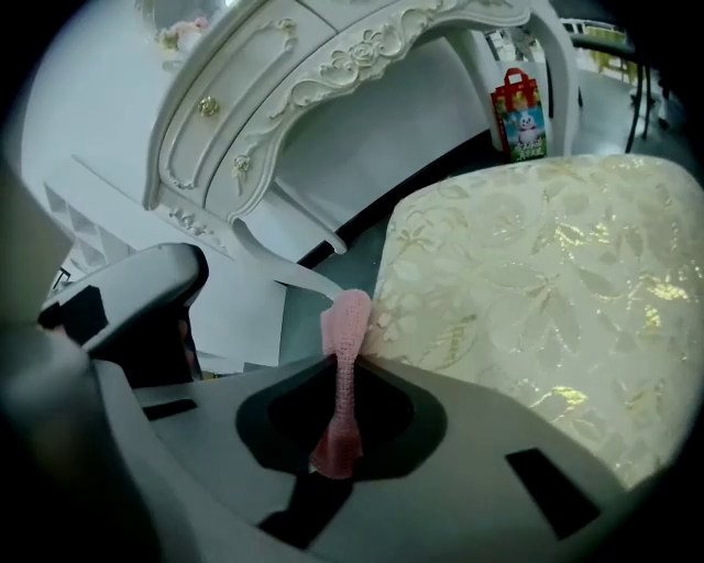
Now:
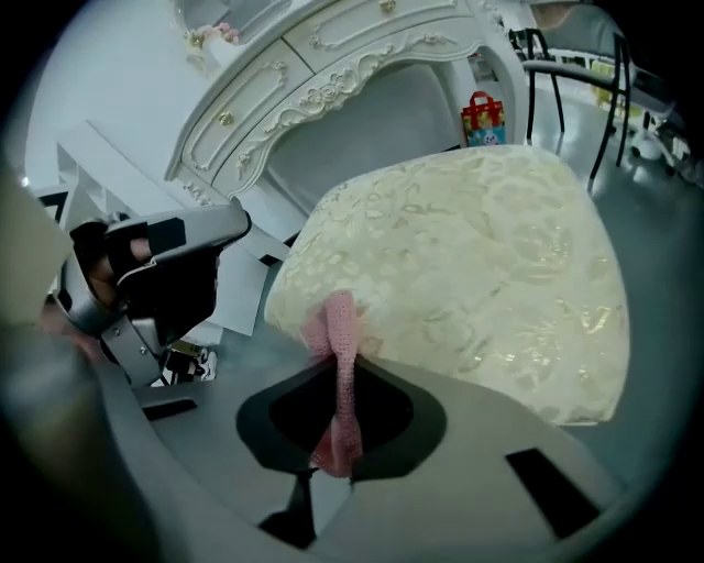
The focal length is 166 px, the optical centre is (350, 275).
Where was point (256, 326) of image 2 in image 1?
[282, 356]
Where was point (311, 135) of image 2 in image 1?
[322, 134]
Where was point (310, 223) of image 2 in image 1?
[414, 277]
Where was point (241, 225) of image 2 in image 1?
moved
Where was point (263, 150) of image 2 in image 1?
[270, 145]
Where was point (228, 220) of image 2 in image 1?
moved
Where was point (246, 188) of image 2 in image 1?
[252, 205]
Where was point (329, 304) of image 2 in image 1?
moved
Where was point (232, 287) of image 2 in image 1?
[250, 317]
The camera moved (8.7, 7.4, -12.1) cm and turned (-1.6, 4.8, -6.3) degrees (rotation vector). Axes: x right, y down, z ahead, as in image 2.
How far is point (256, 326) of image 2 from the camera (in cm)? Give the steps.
In image 1: (282, 356)
Lens distortion: too large to triangulate
Depth by eye ≈ 106.2 cm
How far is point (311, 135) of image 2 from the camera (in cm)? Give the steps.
In image 1: (322, 134)
Lens distortion: too large to triangulate
Depth by eye ≈ 60.7 cm
